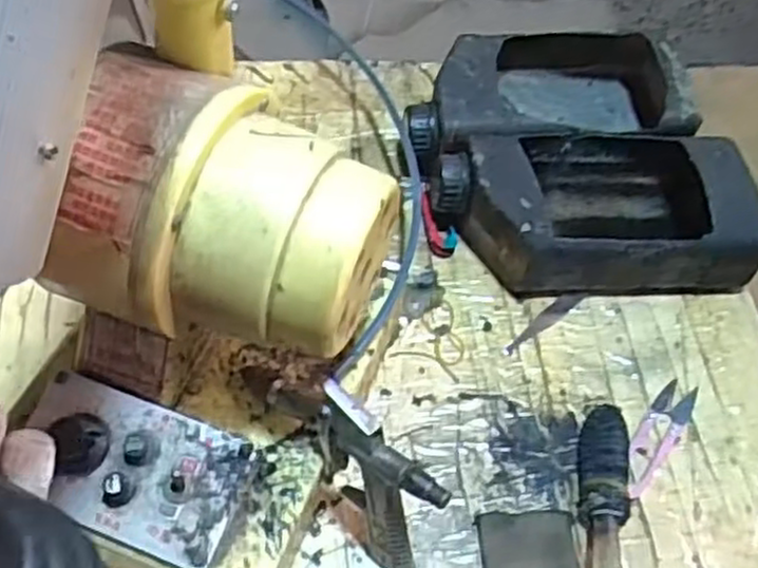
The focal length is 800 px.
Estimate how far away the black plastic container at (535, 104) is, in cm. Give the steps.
Opposite edges: (406, 111), (684, 69)
Actual span: about 22.6 cm
Span in pixels = sqrt((684 - 406)^2 + (111 - 69)^2) = 281 px
Distance = focal length * actual span / span in pixels = 800 * 22.6 / 281 = 64.3 cm
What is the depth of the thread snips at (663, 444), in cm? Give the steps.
Opposite edges: (697, 386), (630, 498)
Actual span: about 8.4 cm
Span in pixels = sqrt((697 - 630)^2 + (498 - 386)^2) = 131 px
Distance = focal length * actual span / span in pixels = 800 * 8.4 / 131 = 51.3 cm
